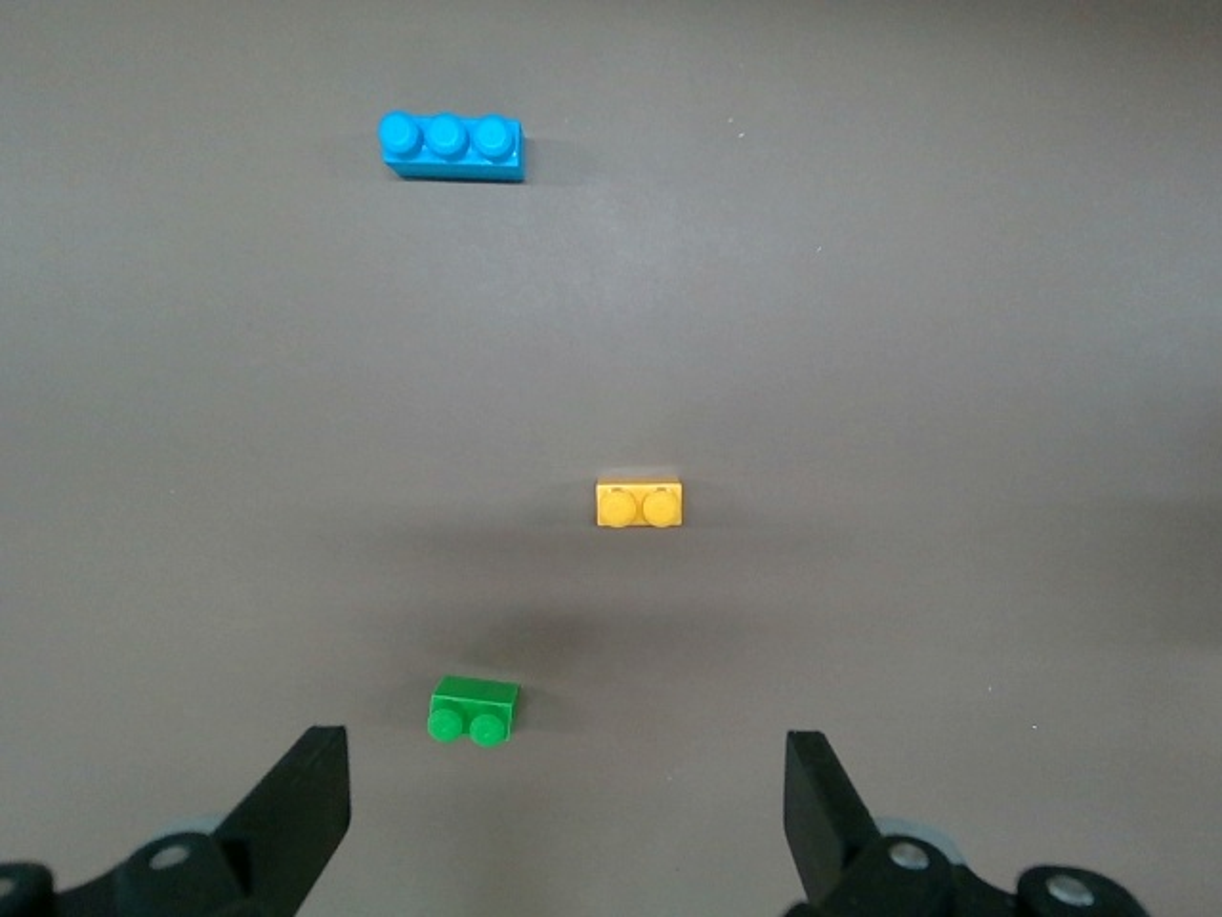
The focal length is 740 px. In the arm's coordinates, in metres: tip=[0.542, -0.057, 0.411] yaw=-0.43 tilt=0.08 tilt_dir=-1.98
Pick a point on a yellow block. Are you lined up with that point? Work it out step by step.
Yellow block: at (634, 501)
Going straight down, the gripper lands at: (603, 458)
Offset right in the picture ≈ 0.023 m
Offset up in the picture ≈ -0.024 m
Picture right, in the arm's axes = (cos(yaw), sin(yaw)) = (cos(-0.43), sin(-0.43)) = (0.909, -0.417)
Picture up, in the arm's axes = (-sin(yaw), cos(yaw)) = (0.417, 0.909)
Move = offset right · picture right + offset up · picture up = 0.023 · (0.909, -0.417) + (-0.024) · (0.417, 0.909) = (0.011, -0.031) m
New position = tip + move = (0.542, -0.057) + (0.011, -0.031) = (0.553, -0.088) m
Distance to move = √(0.011² + (-0.031)²) = 0.033 m
Lined up (within 0.02 m)? 0.033 ≥ 0.02, so no
